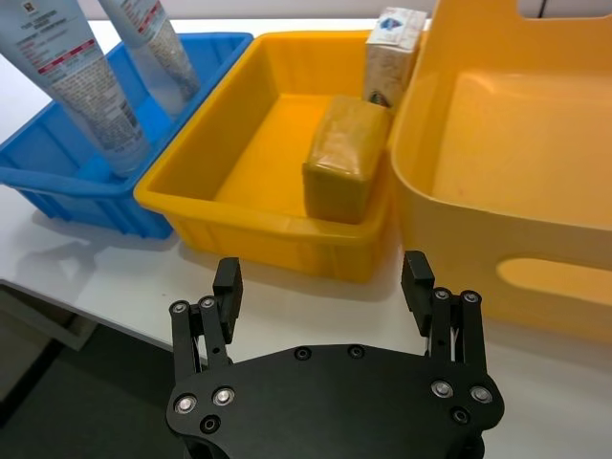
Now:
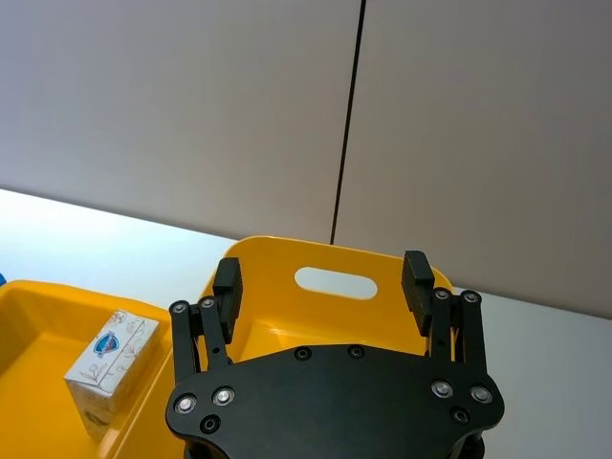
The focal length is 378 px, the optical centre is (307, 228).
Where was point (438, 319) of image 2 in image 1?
on the gripper
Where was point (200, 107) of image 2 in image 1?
out of view
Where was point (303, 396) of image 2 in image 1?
on the gripper
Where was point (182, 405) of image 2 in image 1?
on the gripper
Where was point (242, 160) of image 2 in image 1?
out of view
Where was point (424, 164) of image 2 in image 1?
out of view
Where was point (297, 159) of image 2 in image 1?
out of view
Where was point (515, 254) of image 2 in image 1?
out of view
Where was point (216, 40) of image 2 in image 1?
out of view
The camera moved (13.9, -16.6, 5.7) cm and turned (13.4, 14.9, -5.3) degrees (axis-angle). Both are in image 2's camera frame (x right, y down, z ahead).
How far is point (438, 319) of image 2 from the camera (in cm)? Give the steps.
Match in image 1: it moves with the camera, so can't triangulate
Depth by eye ≈ 14.8 cm
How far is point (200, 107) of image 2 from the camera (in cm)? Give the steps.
Match in image 1: out of view, so can't triangulate
Depth by eye ≈ 41.1 cm
